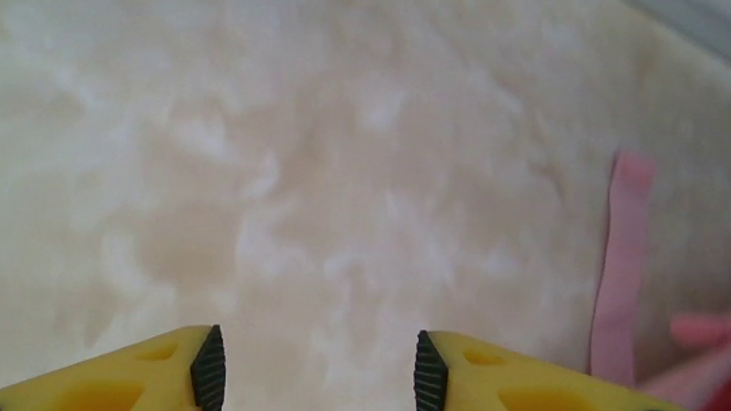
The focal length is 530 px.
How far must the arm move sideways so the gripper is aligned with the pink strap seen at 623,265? 0.159 m right
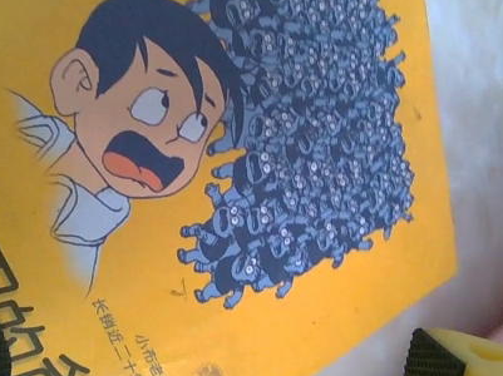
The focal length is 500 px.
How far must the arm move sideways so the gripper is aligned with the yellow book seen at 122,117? 0.018 m left
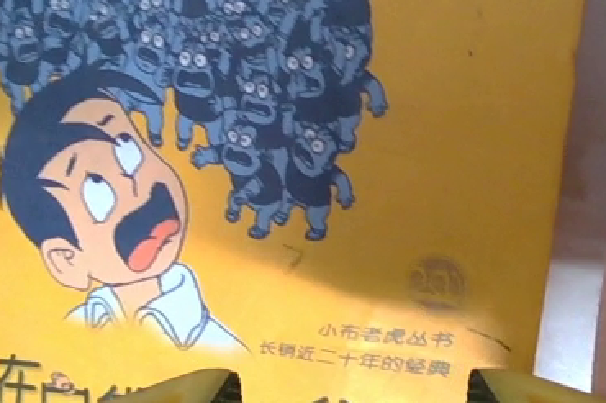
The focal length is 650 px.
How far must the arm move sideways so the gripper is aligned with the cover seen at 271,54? 0.014 m left
